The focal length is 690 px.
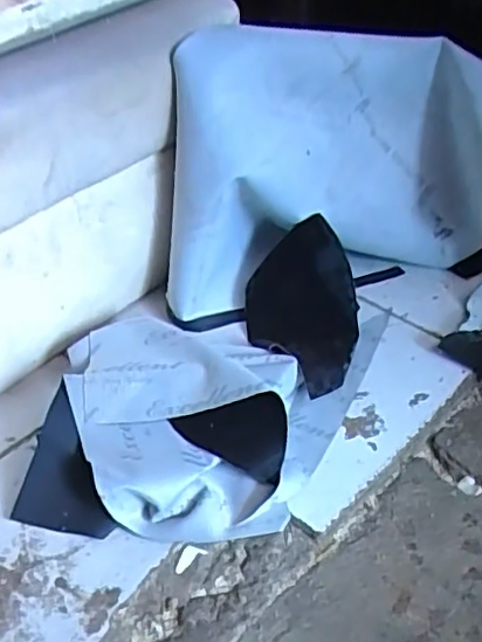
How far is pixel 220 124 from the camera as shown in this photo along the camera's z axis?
2.405 feet

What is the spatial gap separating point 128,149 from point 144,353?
21.2 cm

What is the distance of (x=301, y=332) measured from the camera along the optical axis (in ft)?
2.583

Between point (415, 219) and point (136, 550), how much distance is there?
505mm

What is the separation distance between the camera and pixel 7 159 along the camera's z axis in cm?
62.5

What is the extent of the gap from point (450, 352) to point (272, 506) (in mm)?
284

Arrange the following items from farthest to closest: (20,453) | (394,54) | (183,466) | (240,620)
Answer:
(394,54)
(20,453)
(183,466)
(240,620)

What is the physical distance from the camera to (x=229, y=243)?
79.4 centimetres

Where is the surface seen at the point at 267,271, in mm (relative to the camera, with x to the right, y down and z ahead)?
(32, -57, 812)

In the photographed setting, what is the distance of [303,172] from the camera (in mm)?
764

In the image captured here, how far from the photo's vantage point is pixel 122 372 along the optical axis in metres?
0.674

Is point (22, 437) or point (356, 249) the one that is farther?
point (356, 249)

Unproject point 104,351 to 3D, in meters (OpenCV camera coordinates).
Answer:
(-0.139, 0.032, 0.710)

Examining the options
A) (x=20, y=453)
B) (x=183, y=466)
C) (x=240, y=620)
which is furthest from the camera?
(x=20, y=453)

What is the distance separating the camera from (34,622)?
1.780 feet

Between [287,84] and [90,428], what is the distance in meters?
0.416

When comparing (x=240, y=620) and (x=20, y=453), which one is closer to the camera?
(x=240, y=620)

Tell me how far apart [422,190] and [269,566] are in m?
0.487

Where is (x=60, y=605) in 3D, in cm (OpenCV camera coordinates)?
(-14.8, 23.3, 55.4)

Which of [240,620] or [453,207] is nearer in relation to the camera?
[240,620]

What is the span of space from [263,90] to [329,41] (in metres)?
0.095

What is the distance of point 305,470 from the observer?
2.093 ft

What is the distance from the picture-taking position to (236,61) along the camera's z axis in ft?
2.395
